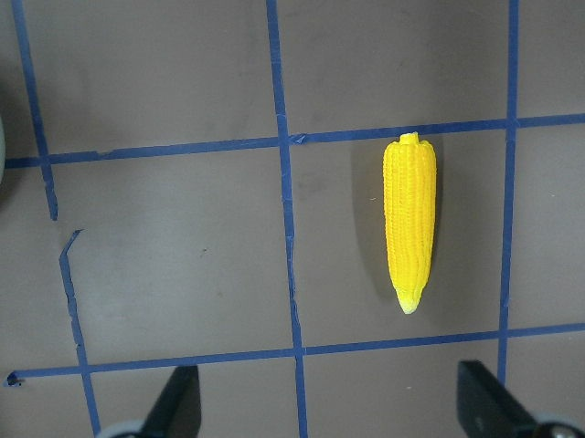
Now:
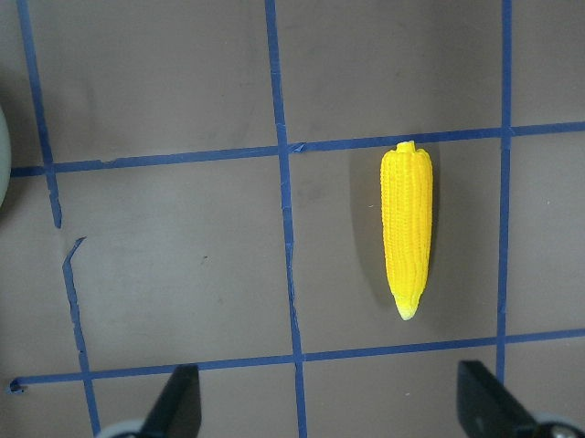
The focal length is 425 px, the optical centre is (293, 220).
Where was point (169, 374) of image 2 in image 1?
[168, 371]
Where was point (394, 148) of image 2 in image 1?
[397, 139]
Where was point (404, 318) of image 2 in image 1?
[406, 311]
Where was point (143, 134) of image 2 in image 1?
[141, 125]
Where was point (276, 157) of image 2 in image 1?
[276, 148]
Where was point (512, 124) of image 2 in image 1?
[518, 116]
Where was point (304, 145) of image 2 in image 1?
[306, 136]
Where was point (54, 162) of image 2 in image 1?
[49, 154]
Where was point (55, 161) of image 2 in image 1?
[50, 152]
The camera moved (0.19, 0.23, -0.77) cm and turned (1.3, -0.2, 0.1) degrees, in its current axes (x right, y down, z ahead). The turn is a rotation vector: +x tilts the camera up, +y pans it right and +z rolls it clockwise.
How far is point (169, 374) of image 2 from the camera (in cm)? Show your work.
Same point in image 1: (168, 371)
Lens distortion: small
With the camera's turn undone = (168, 371) rotated by (-1.3, 0.2, -0.1) degrees = (169, 382)
Disparity in y = 382 − 374 = 8 px, too small to triangulate
Depth by eye ≈ 48.8 cm
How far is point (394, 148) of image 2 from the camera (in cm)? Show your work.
Same point in image 1: (397, 139)
Lens distortion: small
With the camera's turn undone = (397, 139) rotated by (-1.3, 0.2, -0.1) degrees = (398, 149)
Disparity in x = 398 − 394 = 4 px, too small to triangulate
Depth by eye ≈ 44.5 cm
